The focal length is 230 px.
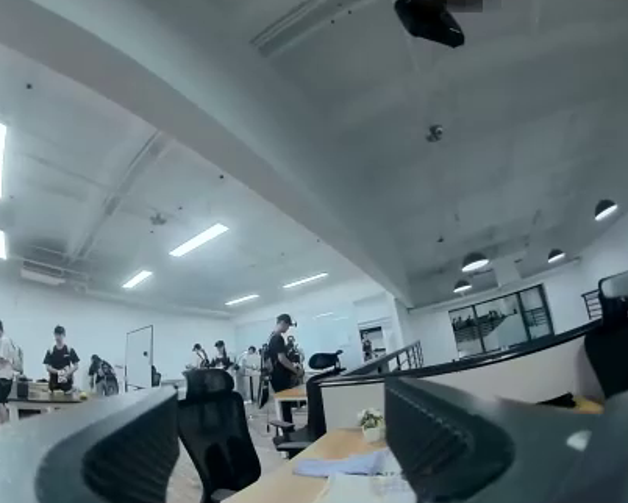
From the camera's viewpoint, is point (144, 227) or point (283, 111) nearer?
point (283, 111)

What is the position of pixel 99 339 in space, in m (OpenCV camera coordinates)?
(-4.691, 1.892, 3.714)

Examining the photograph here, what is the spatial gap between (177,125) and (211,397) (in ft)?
4.569

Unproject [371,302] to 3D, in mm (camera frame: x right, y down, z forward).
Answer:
(1461, 1271, 5884)

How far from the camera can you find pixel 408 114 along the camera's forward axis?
2.703 metres

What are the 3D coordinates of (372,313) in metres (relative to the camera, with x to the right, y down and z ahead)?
(1.489, 1.529, 5.778)

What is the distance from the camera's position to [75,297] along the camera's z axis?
11.733 feet

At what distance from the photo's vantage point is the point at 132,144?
2096 mm

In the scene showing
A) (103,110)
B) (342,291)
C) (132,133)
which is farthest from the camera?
(342,291)

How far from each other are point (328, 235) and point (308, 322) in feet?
14.397

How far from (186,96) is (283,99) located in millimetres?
1291

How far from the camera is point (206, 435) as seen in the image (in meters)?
0.903

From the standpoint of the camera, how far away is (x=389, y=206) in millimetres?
4454

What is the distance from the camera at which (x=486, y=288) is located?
6.074 meters

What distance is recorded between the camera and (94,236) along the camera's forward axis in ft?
10.829

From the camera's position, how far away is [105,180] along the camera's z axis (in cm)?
236.5

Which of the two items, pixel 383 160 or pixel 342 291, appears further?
pixel 342 291

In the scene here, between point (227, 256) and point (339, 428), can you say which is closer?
point (339, 428)

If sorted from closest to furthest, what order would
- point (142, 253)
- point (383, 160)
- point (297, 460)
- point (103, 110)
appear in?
point (297, 460) → point (103, 110) → point (383, 160) → point (142, 253)

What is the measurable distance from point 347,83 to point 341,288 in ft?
15.599

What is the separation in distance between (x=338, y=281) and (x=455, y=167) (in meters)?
3.770

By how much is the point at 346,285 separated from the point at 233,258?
296.5 centimetres

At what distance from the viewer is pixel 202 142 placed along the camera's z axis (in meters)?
1.003
